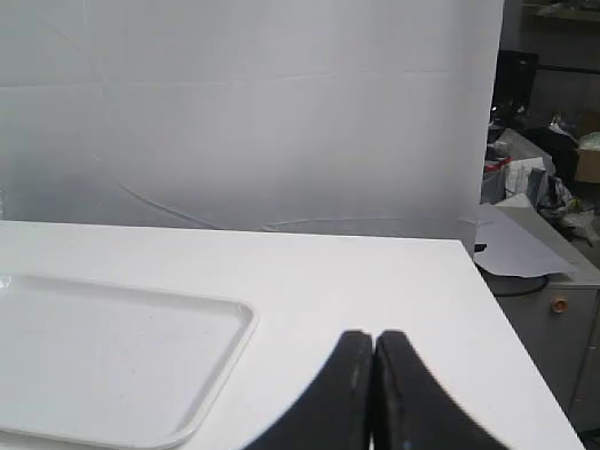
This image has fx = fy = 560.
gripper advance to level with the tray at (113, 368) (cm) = 29.1
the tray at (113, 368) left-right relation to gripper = left
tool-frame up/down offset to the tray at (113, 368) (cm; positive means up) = -17.8
